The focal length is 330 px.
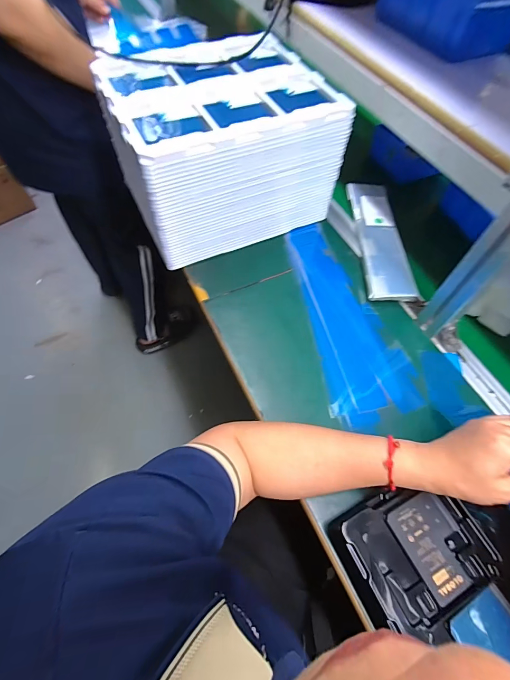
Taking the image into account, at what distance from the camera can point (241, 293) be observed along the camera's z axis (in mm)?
554

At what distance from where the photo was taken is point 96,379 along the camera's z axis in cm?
127.8

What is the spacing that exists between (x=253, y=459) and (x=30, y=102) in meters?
0.76

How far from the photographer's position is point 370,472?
0.34 m

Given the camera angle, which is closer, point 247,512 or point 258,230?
point 247,512

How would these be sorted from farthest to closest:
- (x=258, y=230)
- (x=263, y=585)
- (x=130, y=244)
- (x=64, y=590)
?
(x=130, y=244) → (x=258, y=230) → (x=263, y=585) → (x=64, y=590)

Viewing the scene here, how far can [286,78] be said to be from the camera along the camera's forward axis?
0.51 meters

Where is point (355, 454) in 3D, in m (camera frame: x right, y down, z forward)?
(0.107, 0.122, 0.348)

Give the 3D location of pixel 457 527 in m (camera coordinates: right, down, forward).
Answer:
(0.221, 0.203, 0.354)

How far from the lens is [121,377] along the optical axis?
1296mm

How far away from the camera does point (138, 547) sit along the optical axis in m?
0.17

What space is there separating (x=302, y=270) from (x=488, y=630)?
1.633 feet

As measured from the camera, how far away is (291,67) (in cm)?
51.6

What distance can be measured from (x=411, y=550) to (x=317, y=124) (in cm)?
55.0

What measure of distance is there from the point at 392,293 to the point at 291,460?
32.2cm

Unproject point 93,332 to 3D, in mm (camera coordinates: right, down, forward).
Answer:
(-663, -29, 1340)

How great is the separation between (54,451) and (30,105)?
1060mm

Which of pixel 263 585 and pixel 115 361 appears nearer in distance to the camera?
pixel 263 585

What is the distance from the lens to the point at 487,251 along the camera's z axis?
38.6cm

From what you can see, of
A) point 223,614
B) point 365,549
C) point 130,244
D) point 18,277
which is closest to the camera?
point 223,614

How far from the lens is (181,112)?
461 millimetres

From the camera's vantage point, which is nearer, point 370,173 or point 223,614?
point 223,614

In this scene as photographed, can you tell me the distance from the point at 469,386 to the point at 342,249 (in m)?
0.31
